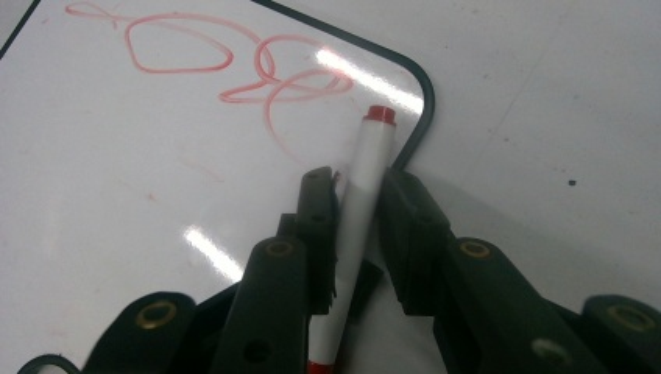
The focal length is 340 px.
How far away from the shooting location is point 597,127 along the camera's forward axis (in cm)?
10.1

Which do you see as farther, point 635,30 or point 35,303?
point 35,303

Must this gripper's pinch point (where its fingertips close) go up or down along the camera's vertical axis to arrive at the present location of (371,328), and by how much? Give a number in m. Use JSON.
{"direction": "down", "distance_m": 0.038}

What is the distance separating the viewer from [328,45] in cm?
12.5

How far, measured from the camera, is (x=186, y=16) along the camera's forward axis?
145 mm

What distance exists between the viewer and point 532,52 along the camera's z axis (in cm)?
11.0

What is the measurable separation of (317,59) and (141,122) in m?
0.08

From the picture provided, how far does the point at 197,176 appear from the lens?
0.13m

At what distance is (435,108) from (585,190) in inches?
2.00

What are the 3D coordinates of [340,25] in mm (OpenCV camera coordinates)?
(4, -61, 129)

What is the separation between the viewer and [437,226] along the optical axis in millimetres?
70

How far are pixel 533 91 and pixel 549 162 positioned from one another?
0.079 ft

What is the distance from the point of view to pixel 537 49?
0.11 meters

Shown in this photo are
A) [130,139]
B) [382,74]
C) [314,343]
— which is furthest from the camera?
[130,139]

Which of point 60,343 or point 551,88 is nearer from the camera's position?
point 551,88

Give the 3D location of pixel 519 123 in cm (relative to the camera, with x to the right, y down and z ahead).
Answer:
(6.0, -2.0, 10.7)

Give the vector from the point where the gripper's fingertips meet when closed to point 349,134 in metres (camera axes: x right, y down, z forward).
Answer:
(-0.002, -0.024, 0.004)

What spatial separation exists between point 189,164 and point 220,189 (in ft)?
0.06

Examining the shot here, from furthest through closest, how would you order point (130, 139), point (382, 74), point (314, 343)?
point (130, 139) → point (382, 74) → point (314, 343)

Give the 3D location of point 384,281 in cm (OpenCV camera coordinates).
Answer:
(1.7, 3.0, 10.8)

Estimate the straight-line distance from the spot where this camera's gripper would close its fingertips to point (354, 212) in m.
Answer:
0.02

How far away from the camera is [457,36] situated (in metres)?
0.12

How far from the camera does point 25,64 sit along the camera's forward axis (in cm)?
16.6

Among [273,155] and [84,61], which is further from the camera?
[84,61]

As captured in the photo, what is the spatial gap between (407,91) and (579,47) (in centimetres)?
5.5

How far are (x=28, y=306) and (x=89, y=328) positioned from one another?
33 millimetres

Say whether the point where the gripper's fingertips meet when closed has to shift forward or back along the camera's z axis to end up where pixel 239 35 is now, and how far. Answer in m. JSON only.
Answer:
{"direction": "forward", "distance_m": 0.024}
